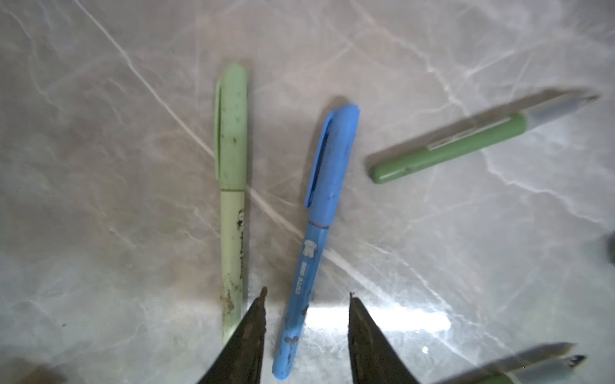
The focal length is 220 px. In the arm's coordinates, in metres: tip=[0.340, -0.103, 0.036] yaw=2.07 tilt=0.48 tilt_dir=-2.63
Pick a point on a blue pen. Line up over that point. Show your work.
Blue pen: at (314, 239)
Spot straight below the gripper: (304, 295)
Offset right in the picture ≈ 0.005 m
Offset up in the picture ≈ 0.028 m
Picture right, in the arm's axes = (cos(yaw), sin(yaw)) = (cos(2.07), sin(2.07)) = (-0.479, 0.878)
Picture up, in the arm's axes = (-sin(yaw), cos(yaw)) = (-0.878, -0.479)
Move = offset right × picture right + offset up × picture up = 0.005 × (-0.479, 0.878) + 0.028 × (-0.878, -0.479) = (-0.027, -0.009) m
Target = tip + move = (0.340, -0.103) + (-0.027, -0.009) = (0.313, -0.112) m
Length of the move = √((-0.027)² + (-0.009)²) = 0.028 m
Lined up to begin with (within 0.02 m)? 0.028 ≥ 0.02, so no
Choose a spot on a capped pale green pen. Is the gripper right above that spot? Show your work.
Capped pale green pen: at (233, 199)
Spot straight below the gripper: (304, 295)
Offset right in the picture ≈ -0.035 m
Offset up in the picture ≈ 0.046 m
Picture right, in the arm's axes = (cos(yaw), sin(yaw)) = (cos(2.07), sin(2.07)) = (-0.479, 0.878)
Picture up, in the arm's axes = (-sin(yaw), cos(yaw)) = (-0.878, -0.479)
Move = offset right × picture right + offset up × picture up = -0.035 × (-0.479, 0.878) + 0.046 × (-0.878, -0.479) = (-0.024, -0.053) m
Target = tip + move = (0.340, -0.103) + (-0.024, -0.053) = (0.316, -0.156) m
Length of the move = √((-0.024)² + (-0.053)²) = 0.058 m
Lined up (within 0.02 m)? 0.058 ≥ 0.02, so no
